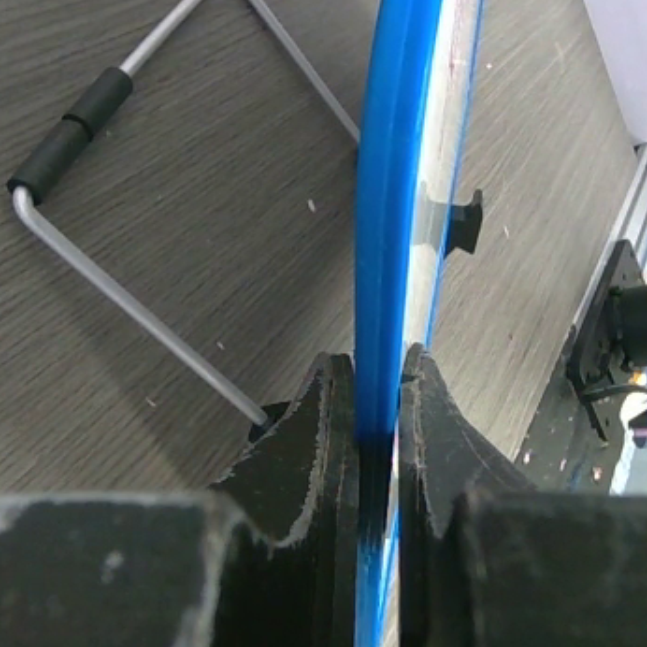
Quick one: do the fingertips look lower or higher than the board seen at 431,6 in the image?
lower

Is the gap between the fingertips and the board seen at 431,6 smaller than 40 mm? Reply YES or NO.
NO

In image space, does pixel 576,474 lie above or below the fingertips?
below

